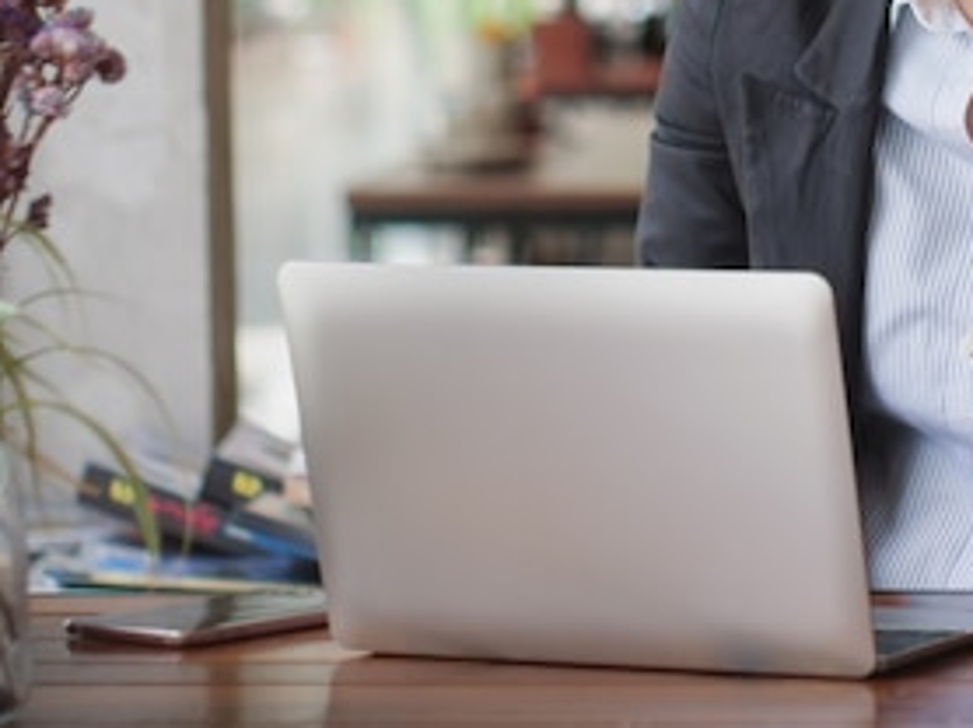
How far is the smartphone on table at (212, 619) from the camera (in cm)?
205.4
